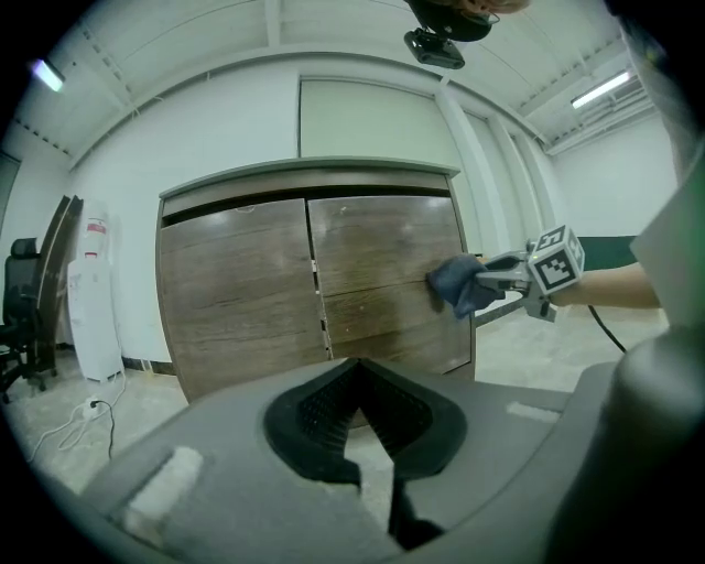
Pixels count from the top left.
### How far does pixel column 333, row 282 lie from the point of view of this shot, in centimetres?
It's about 31.7 centimetres away.

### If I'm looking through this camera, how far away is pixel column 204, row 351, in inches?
Roughly 10.4 inches.

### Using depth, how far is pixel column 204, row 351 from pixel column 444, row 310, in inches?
I'd say 21.4 inches.

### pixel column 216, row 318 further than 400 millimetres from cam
Nope

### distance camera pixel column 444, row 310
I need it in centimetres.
Maybe 35.7 centimetres.

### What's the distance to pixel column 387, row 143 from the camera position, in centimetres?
Its depth is about 112.3 centimetres.

